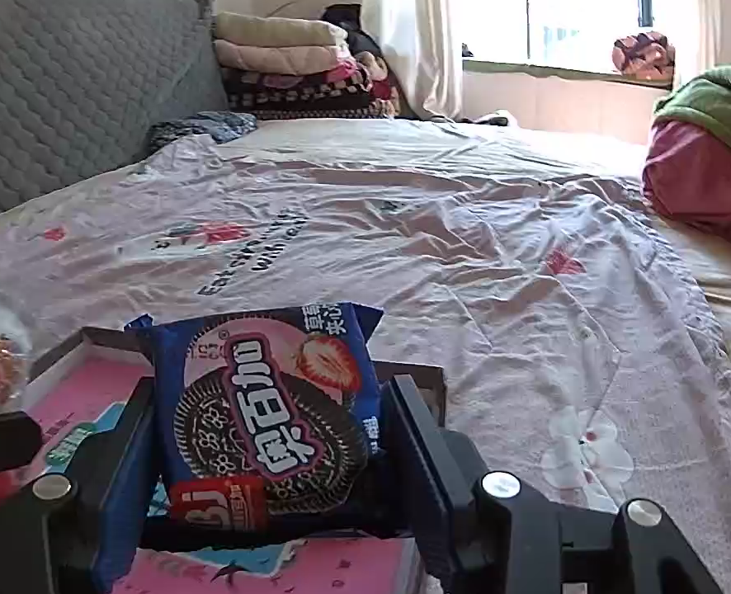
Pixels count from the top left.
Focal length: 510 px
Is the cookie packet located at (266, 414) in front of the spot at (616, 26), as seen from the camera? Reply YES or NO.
YES

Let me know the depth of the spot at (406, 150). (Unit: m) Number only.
1.222

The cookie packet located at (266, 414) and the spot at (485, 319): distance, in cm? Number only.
39.4

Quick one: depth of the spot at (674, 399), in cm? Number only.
33.8

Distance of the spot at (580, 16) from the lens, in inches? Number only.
111.8

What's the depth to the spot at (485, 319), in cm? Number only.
47.2

